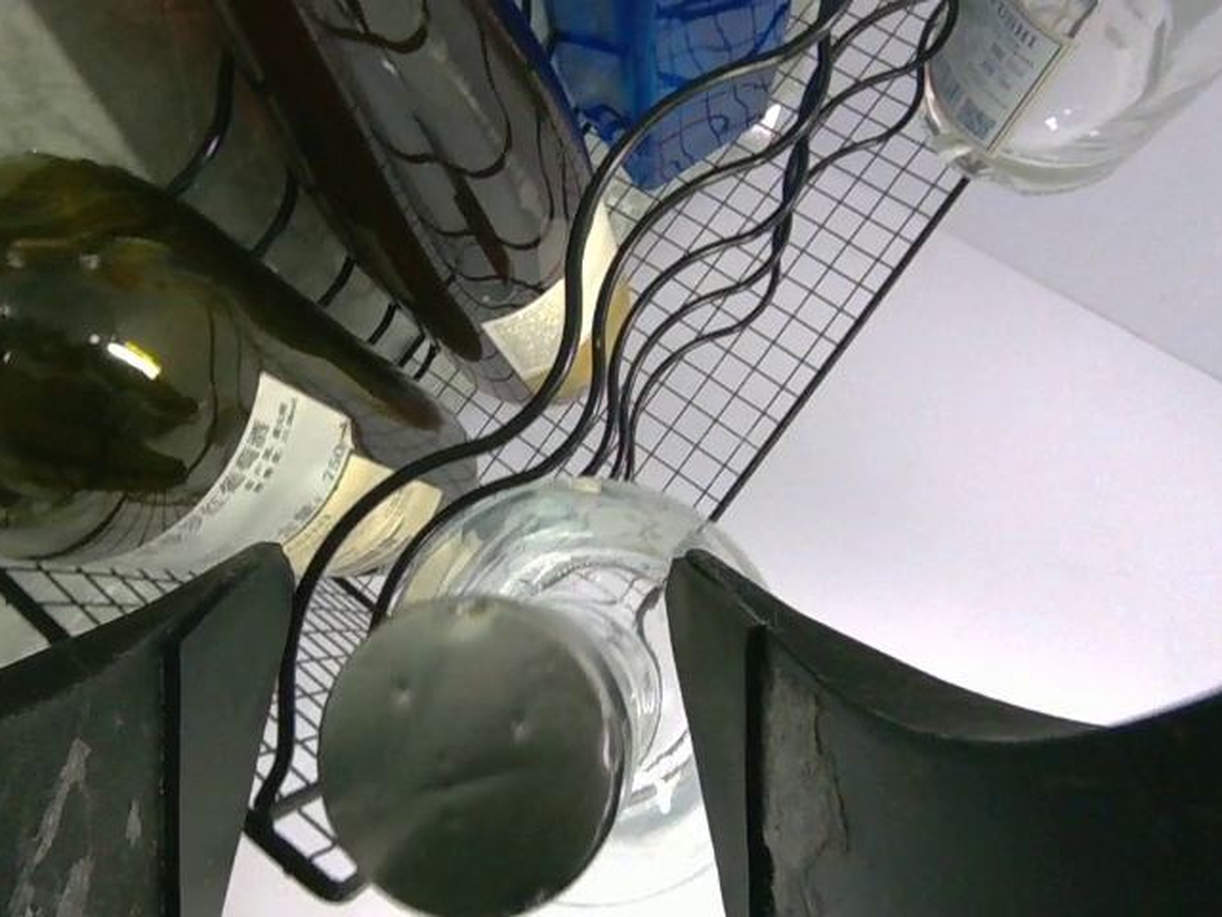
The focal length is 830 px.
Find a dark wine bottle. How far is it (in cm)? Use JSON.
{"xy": [126, 411], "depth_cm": 13.7}
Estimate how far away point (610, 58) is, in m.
0.273
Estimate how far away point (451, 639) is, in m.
0.081
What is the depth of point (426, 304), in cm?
23.8
